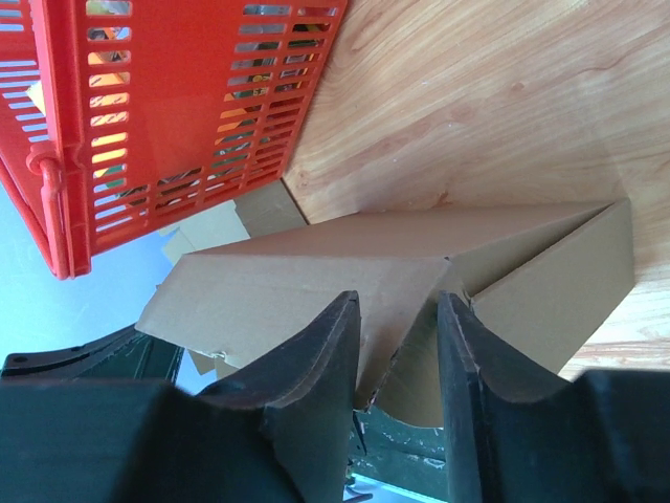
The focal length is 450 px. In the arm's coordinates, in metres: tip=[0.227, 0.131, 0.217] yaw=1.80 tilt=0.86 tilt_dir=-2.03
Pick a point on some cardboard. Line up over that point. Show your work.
Cardboard: at (530, 259)
Going straight down, the gripper lands at: (412, 286)
Offset right in the image ≈ 0.012 m
Offset up in the image ≈ -0.008 m (as if seen from straight overhead; perspective puts the point's pixel above the landing spot)
Image right, in the arm's axes = (cos(yaw), sin(yaw)) = (cos(1.80), sin(1.80)) = (-0.227, 0.974)
Image up, in the arm's axes = (-sin(yaw), cos(yaw)) = (-0.974, -0.227)
Move = offset right * image right + offset up * image up = 0.012 * (-0.227, 0.974) + (-0.008) * (-0.974, -0.227) = (0.005, 0.014) m
Target = tip + move = (0.227, 0.131) + (0.005, 0.014) = (0.232, 0.145) m
Distance to move = sqrt(0.005^2 + 0.014^2) = 0.015 m
Lined up to begin with (within 0.02 m)? 0.015 < 0.02, so yes
